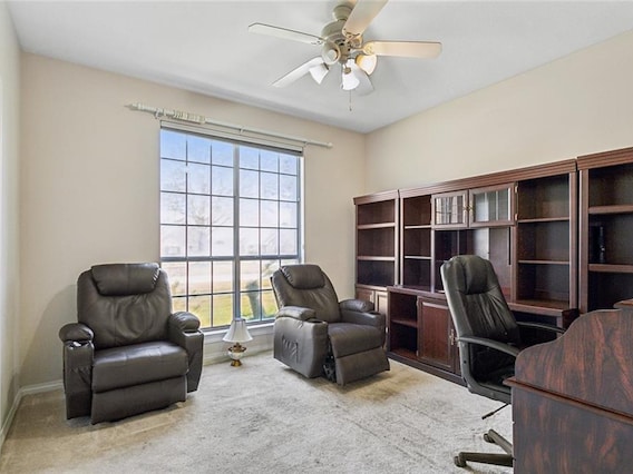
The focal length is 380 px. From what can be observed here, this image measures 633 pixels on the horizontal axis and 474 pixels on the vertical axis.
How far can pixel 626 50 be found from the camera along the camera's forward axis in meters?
2.72

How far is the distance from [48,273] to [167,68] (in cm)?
202

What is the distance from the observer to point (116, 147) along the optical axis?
3.45 metres

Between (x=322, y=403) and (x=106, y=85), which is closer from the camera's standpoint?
(x=322, y=403)

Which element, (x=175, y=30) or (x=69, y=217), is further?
(x=69, y=217)

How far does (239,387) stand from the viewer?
319 centimetres

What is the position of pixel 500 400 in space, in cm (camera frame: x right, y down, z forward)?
(96, 85, 194)

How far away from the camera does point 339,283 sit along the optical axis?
15.9 ft

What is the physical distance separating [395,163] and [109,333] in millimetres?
3552

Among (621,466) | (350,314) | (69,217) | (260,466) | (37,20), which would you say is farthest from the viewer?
(350,314)

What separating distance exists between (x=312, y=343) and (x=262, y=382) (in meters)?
0.60

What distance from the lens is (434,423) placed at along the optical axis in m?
2.56

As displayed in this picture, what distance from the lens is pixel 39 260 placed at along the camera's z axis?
10.2 ft

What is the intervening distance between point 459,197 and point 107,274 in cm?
319

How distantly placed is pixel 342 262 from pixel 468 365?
2.84 m

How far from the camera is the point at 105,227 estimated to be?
11.1 feet

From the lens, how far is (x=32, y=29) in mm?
2764

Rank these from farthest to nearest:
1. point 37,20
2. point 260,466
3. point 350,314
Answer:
point 350,314 > point 37,20 > point 260,466

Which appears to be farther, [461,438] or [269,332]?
[269,332]

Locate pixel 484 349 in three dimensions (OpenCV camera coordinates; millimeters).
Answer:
(1022, 689, 2271)

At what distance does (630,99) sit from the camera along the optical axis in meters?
2.72

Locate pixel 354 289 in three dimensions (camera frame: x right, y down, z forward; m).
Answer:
(0.50, 0.69, 4.88)

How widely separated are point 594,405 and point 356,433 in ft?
5.98
